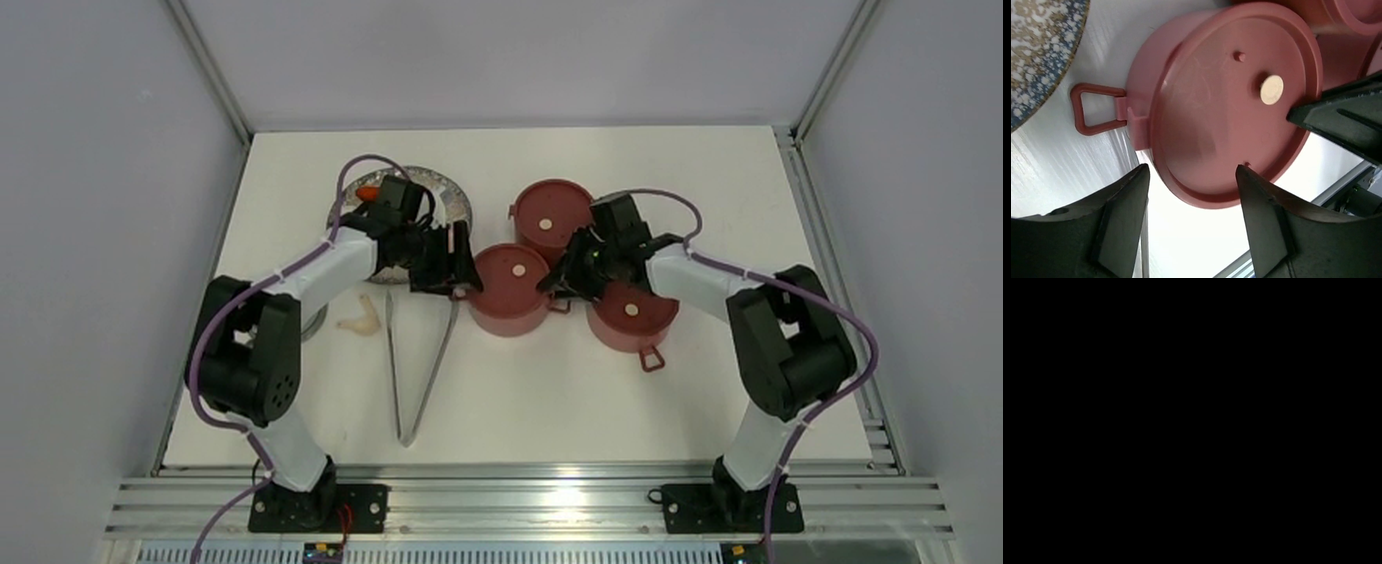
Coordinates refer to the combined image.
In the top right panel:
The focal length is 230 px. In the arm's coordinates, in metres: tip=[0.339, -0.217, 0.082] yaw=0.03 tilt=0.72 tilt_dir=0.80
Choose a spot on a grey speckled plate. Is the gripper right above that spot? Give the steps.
Grey speckled plate: pixel (1040, 47)
Where the gripper would land: (1189, 166)
Error right in the image ≈ -0.071 m
Error up in the image ≈ 0.074 m
Image right, in the arm's axes = (cos(yaw), sin(yaw)) = (cos(0.03), sin(0.03)) = (1.000, 0.030)
Image up, in the arm's axes = (-sin(yaw), cos(yaw)) = (-0.030, 1.000)
Move = error right × image right + error up × image up = -0.071 × (1.000, 0.030) + 0.074 × (-0.030, 1.000) = (-0.073, 0.072) m
New position = tip + move = (0.339, -0.217) + (-0.073, 0.072) = (0.266, -0.145) m
Length of the move = √((-0.073)² + 0.072²) = 0.103 m
Lined up (within 0.02 m)? 0.103 ≥ 0.02, so no
